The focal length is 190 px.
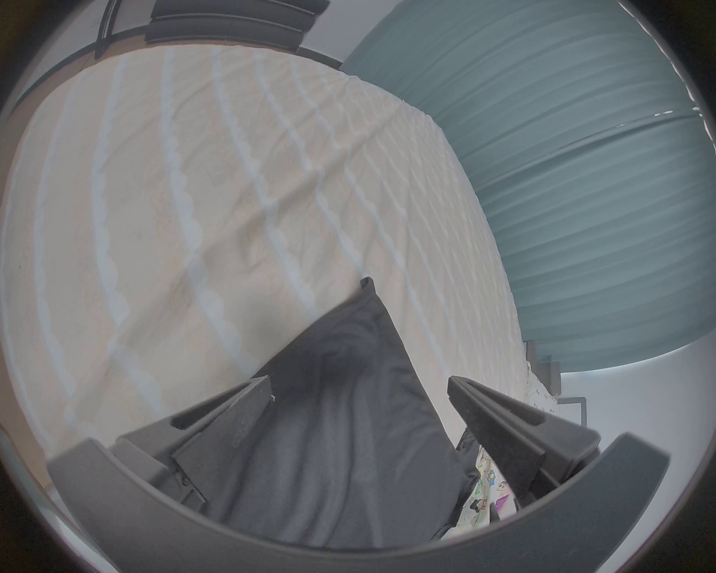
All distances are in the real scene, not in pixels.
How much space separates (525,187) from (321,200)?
139.9 centimetres

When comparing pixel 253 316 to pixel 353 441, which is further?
pixel 353 441

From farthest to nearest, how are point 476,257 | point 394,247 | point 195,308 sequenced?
point 476,257
point 394,247
point 195,308

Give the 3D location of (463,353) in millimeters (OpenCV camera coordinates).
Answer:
(227, 143, 368)

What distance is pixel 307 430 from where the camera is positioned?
14.5 centimetres

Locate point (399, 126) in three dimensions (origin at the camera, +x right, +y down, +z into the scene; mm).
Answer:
(123, -456, 449)

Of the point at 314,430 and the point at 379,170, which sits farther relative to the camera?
the point at 379,170

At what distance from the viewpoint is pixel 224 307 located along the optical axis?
5.27 inches

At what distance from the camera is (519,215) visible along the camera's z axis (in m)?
0.99

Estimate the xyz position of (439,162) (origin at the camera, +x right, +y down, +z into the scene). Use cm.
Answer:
(28.9, -43.5, 57.9)

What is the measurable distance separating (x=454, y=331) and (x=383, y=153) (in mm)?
378

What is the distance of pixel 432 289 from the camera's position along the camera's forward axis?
1.073 feet

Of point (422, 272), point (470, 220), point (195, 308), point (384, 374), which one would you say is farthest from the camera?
point (470, 220)

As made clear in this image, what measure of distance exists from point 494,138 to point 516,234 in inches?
25.69

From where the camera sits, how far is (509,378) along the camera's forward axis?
2.048 feet

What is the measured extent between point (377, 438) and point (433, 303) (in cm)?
22.7

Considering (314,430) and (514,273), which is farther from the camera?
(514,273)

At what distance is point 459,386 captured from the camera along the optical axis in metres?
0.08

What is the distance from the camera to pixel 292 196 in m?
0.19

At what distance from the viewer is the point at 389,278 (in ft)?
0.85

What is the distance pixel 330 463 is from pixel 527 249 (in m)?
1.54

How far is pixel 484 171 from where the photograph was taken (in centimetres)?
100.4

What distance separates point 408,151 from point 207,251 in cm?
49.8
